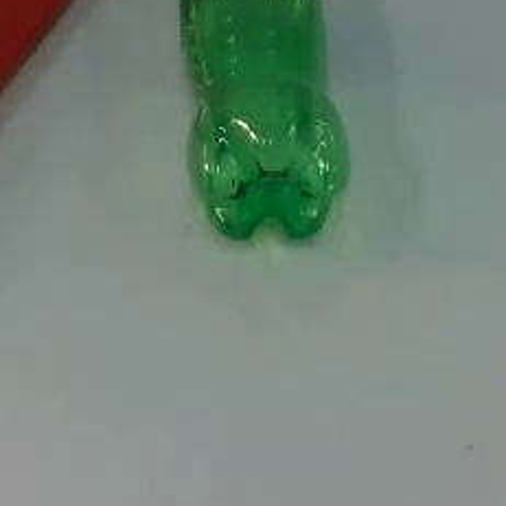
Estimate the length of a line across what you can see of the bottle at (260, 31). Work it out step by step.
Real size ≈ 5.5 cm
Endpoints: (184, 35), (324, 28)
Size in pixels = √((324 - 184)² + (35 - 28)²) = 140 px
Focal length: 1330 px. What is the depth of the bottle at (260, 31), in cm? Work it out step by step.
Distance from the camera = focal length · real size / size in pixels = 1330 · 5.5 / 140 = 52.2 cm
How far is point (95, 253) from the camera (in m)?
0.515
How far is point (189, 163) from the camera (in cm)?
54.5
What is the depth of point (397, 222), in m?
0.517
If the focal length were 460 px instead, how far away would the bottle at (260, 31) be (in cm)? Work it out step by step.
Distance from the camera = focal length · real size / size in pixels = 460 · 5.5 / 140 = 18.1 cm
